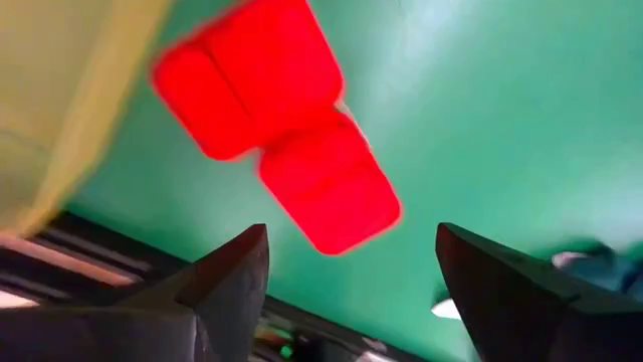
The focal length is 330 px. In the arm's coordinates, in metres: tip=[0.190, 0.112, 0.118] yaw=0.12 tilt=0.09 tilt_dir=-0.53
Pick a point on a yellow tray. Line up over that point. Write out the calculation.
Yellow tray: pixel (60, 101)
Going straight down, the gripper lands at: (342, 189)
Error right in the picture ≈ -0.160 m
Error up in the picture ≈ 0.028 m
Picture right, in the arm's axes = (cos(yaw), sin(yaw)) = (cos(0.12), sin(0.12)) = (0.993, 0.120)
Picture up, in the arm's axes = (-sin(yaw), cos(yaw)) = (-0.120, 0.993)
Move = error right × picture right + error up × picture up = -0.160 × (0.993, 0.120) + 0.028 × (-0.120, 0.993) = (-0.162, 0.009) m
New position = tip + move = (0.190, 0.112) + (-0.162, 0.009) = (0.028, 0.121) m
Length of the move = √((-0.162)² + 0.009²) = 0.162 m
Lined up before moving (within 0.02 m)? 0.162 ≥ 0.02, so no
